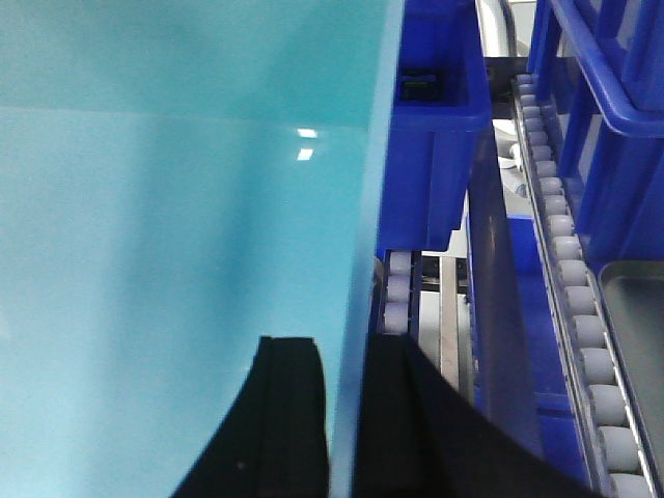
<question>Give the pixel coordinates of a blue plastic bin. (Use can't see it if it's out of view.)</question>
<answer><177, 208></answer>
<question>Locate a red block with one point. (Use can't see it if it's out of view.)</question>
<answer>can't see it</answer>
<question>As seen in the photo, which lies farther from the camera: pixel <366, 244> or pixel <331, 393>?</question>
<answer>Pixel <331, 393></answer>
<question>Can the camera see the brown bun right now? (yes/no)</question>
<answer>No</answer>
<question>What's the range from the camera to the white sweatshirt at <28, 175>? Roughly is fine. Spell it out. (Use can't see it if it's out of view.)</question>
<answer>can't see it</answer>
